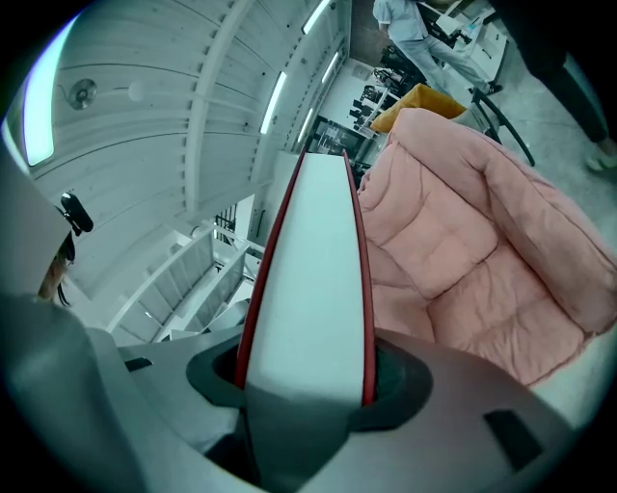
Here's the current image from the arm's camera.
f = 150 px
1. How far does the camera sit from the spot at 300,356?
The z-distance from the camera to the spot at 300,356 is 6.5 cm.
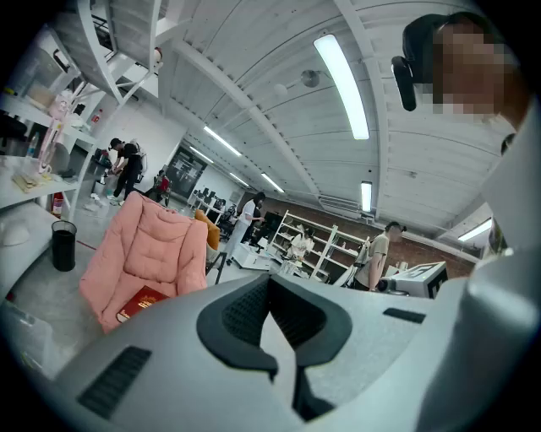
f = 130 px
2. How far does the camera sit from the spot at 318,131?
The z-distance from the camera to the spot at 318,131 is 196.6 cm.
